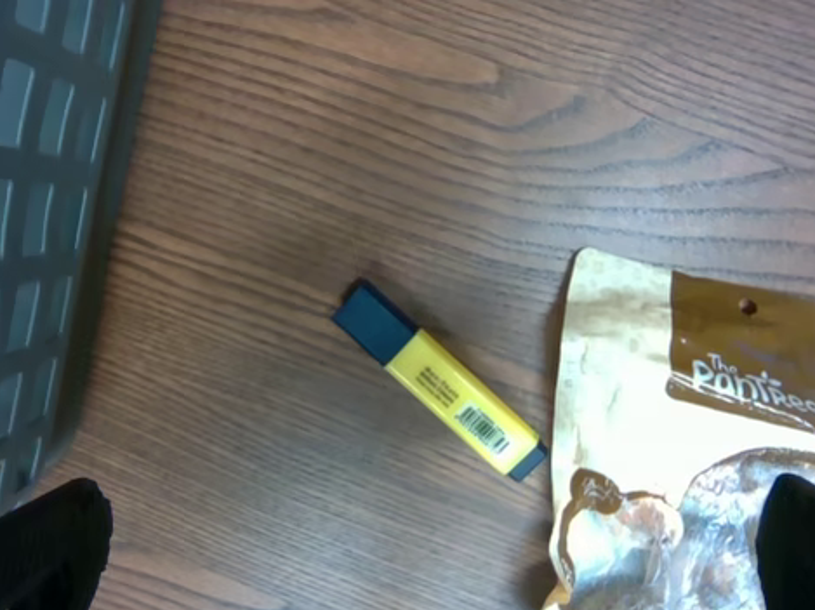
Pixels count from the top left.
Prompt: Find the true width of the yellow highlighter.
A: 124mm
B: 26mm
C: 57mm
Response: B

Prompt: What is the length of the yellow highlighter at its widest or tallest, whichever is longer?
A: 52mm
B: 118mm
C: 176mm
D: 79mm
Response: B

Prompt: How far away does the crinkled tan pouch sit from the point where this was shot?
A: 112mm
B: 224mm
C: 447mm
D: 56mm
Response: B

